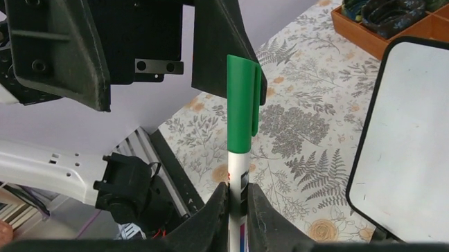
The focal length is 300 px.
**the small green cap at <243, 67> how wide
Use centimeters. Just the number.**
1.4

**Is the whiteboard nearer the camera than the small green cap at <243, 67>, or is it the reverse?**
small green cap

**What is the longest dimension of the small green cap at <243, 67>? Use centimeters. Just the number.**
4.0

